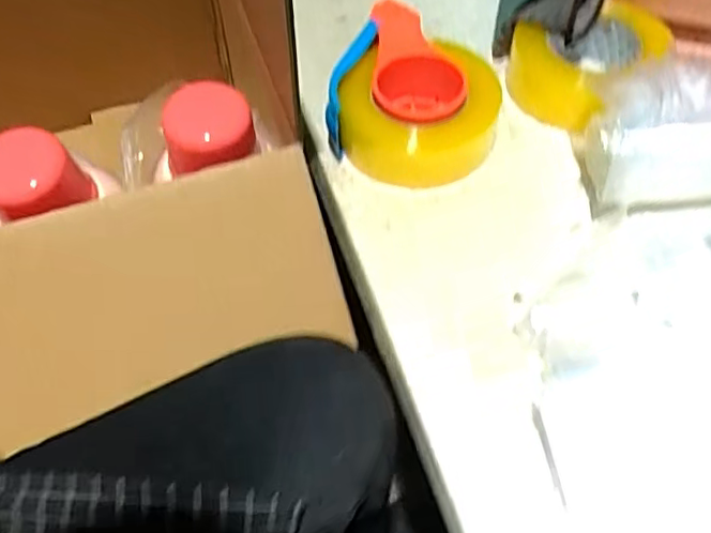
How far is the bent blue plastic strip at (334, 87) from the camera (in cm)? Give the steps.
Endpoints: (372, 19), (332, 152)
Real span ≈ 11.3 cm
Apparent span = sqrt((372 - 332)^2 + (152 - 19)^2) = 139 px
Focal length ≈ 670 px
Distance = focal length * real span / apparent span = 670 * 11.3 / 139 = 54.5 cm
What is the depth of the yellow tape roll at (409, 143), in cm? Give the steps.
Endpoints: (339, 113), (499, 113)
Real span ≈ 13.0 cm
Apparent span = 499 - 339 = 160 px
Distance = focal length * real span / apparent span = 670 * 13.0 / 160 = 54.4 cm
